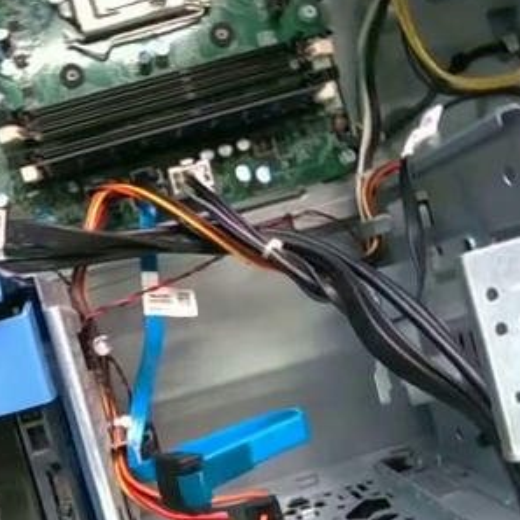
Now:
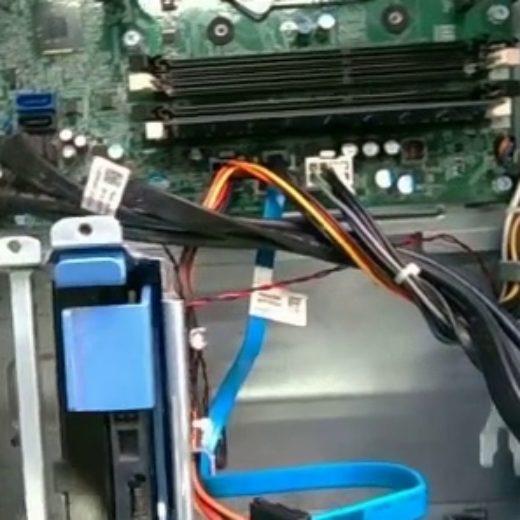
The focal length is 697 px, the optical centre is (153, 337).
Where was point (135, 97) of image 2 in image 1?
[7, 148]
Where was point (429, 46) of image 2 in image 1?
[256, 52]
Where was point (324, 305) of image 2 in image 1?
[218, 297]
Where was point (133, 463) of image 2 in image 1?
[47, 454]
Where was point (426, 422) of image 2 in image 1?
[338, 382]
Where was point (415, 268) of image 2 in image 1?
[278, 242]
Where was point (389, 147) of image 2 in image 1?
[241, 145]
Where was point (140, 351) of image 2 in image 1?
[29, 355]
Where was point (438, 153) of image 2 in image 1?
[286, 141]
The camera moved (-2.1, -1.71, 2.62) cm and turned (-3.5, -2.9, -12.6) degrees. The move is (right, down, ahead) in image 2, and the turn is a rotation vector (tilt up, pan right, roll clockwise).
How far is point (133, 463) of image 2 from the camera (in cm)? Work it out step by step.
Same point in image 1: (47, 454)
Lens distortion: small
Corrected for the turn = (47, 454) rotated by (3.5, 2.9, 12.6) degrees = (65, 389)
Shift in y = 389 - 463 = -74 px
Pixels from centre = 389 - 337 = 52 px
Depth = (focal length * move down - pixels from centre * move ahead) / shift = (697 * (-1.71) - 52 * 2.62) / (-74) = (-1191.87 - 136.24) / (-74) = -1328.11 / (-74) = 17.9 cm
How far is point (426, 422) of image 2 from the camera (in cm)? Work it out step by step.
Same point in image 1: (338, 382)
Lens distortion: small
Corrected for the turn = (338, 382) rotated by (3.5, 2.9, 12.6) degrees = (365, 384)
Shift in x = 365 - 426 = -61 px
Pixels from centre = 365 - 153 = 212 px
Depth = (focal length * move right - pixels from centre * move ahead) / shift = (697 * (-2.1) - 212 * 2.62) / (-61) = (-1463.7 - 555.44) / (-61) = -2019.14 / (-61) = 33.1 cm
